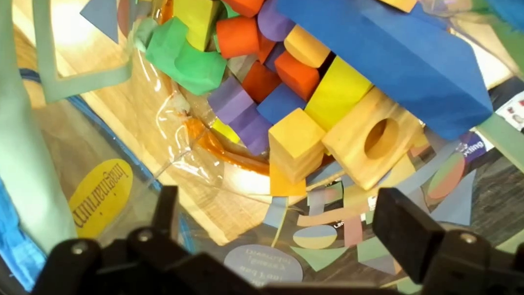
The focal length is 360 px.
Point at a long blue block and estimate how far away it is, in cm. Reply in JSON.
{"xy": [387, 53], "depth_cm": 25.1}
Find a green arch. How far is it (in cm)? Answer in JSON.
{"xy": [192, 68], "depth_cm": 37.4}
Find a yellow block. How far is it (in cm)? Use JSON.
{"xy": [338, 93], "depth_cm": 30.3}
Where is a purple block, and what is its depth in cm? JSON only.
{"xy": [236, 107], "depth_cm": 35.2}
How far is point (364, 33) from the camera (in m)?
0.253
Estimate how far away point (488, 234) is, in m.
0.217
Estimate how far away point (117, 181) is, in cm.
41.5
